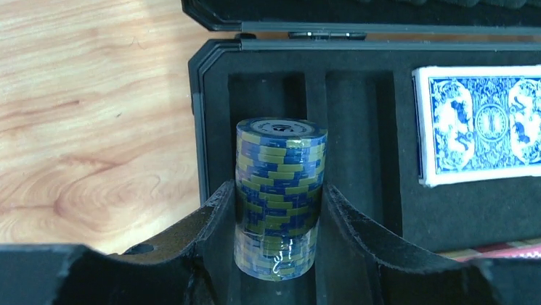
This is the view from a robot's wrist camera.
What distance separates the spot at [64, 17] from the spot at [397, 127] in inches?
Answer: about 8.2 inches
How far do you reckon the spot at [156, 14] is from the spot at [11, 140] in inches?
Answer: about 4.5 inches
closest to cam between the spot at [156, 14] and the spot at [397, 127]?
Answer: the spot at [397, 127]
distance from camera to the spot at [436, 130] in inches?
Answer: about 6.6 inches
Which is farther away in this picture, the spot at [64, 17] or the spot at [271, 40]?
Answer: the spot at [64, 17]
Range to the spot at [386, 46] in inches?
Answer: about 6.7 inches
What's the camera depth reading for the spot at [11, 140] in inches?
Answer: about 7.4 inches
